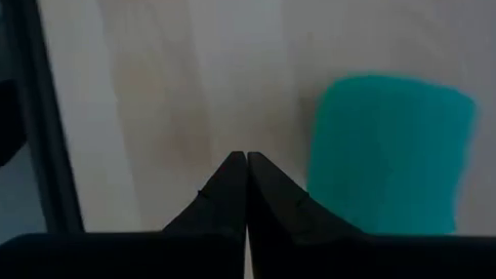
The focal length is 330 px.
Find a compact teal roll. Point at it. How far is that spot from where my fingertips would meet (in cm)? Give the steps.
Where the fingertips would meet: pixel (246, 164), depth ~ 10.9 cm
Compact teal roll: pixel (393, 122), depth ~ 14.6 cm
Ahead = object depth - fingertip depth = 14.6 - 10.9 = 3.7 cm
Right of the fingertips ~ 6.9 cm
Down from the fingertips ~ -1.2 cm
Straight-line distance = sqrt(ahead**2 + right**2 + down**2) = sqrt(3.7**2 + 6.9**2 + (-1.2)**2) = 7.9 cm
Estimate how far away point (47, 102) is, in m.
0.168
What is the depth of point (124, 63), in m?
0.162
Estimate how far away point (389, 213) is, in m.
0.150
